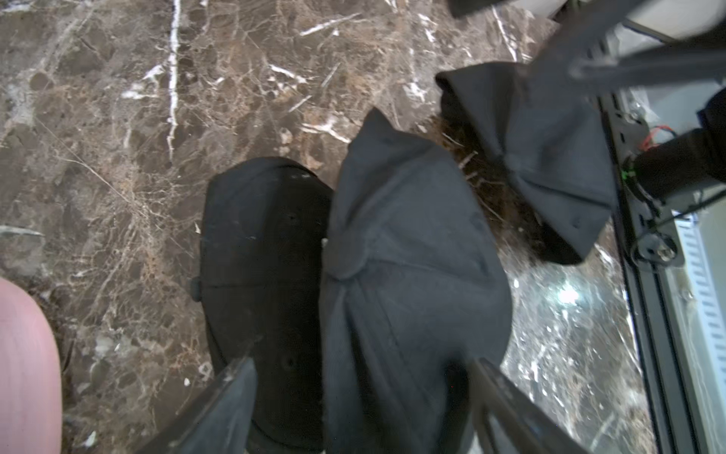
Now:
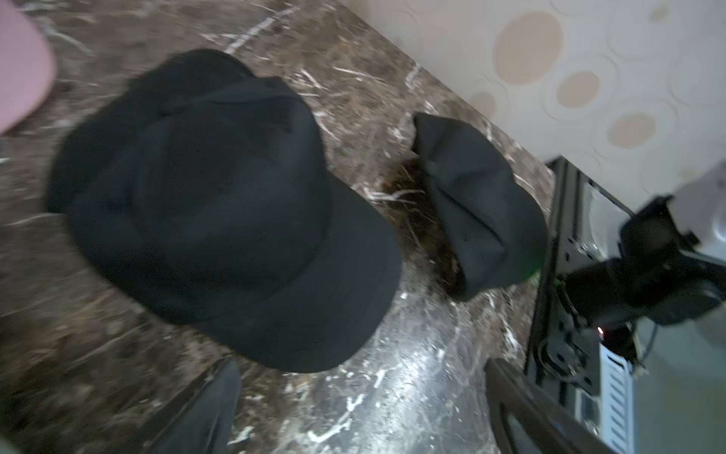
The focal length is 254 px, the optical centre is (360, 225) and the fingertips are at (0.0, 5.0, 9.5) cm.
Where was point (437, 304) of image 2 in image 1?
[543, 270]
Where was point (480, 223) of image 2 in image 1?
[583, 200]
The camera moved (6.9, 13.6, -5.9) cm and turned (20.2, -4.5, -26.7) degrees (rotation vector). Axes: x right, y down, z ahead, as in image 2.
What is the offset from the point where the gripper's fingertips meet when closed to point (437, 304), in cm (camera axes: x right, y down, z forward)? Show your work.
Match in image 1: (543, 270)
Lens distortion: small
With the camera's turn undone = (543, 270) rotated by (-20.2, 4.5, 26.7) degrees = (544, 491)
Parallax in y = 491 - 304 = 187 px
Pixels from centre = 491 - 225 = 266 px
Depth = (focal length · move down - pixels from centre · move ahead) / parallax = (254 · 13.6 - 266 · (-5.9)) / 187 = (3454.4 - (-1569.4)) / 187 = 5023.8 / 187 = 26.9 cm
Right of the camera ≈ 8.2 cm
Down from the camera ≈ 7.8 cm
From the fingertips = (right, down, depth) - fingertips = (8.2, 7.8, 26.9) - (0.0, 5.0, 9.5) = (8.2, 2.8, 17.4) cm
Between the fingers? no
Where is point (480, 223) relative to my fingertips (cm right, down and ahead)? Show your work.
Match in image 1: (583, 200)
Lens distortion: small
With the camera's turn undone = (583, 200) rotated by (-20.2, 4.5, 26.7) degrees = (611, 421)
Parallax in y = 421 - 223 = 198 px
Pixels from centre = 421 - 225 = 196 px
Depth = (focal length · move down - pixels from centre · move ahead) / parallax = (254 · 13.6 - 196 · (-5.9)) / 198 = (3454.4 - (-1156.4)) / 198 = 4610.8 / 198 = 23.3 cm
Right of the camera = (x - centre x) · depth / focal length = (480 - 360) · 23.3 / 254 = 11.0 cm
Down from the camera = (y - centre y) · depth / focal length = (223 - 225) · 23.3 / 254 = -0.2 cm
From the fingertips = (right, down, depth) - fingertips = (11.0, -0.2, 23.3) - (0.0, 5.0, 9.5) = (11.0, -5.2, 13.8) cm
Between the fingers? no
